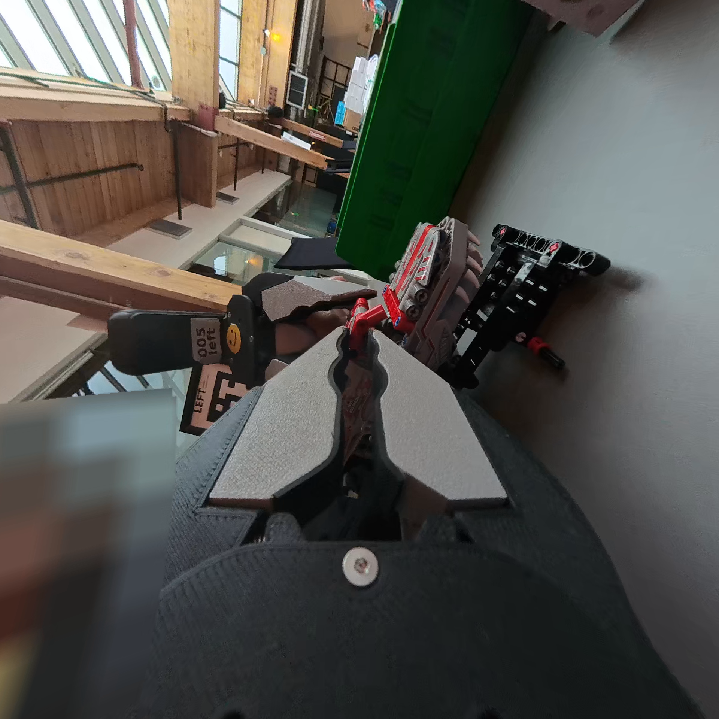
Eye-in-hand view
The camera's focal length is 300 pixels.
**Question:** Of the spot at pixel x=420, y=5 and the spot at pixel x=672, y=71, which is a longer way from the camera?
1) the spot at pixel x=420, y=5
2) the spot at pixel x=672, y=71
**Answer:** 1) the spot at pixel x=420, y=5

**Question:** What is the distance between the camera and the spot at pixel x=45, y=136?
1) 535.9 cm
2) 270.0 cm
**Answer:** 2) 270.0 cm

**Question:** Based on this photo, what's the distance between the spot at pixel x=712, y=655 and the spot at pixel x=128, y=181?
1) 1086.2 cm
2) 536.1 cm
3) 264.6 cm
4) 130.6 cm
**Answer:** 2) 536.1 cm

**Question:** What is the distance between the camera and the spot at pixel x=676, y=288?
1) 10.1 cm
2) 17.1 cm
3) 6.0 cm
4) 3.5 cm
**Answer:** 1) 10.1 cm

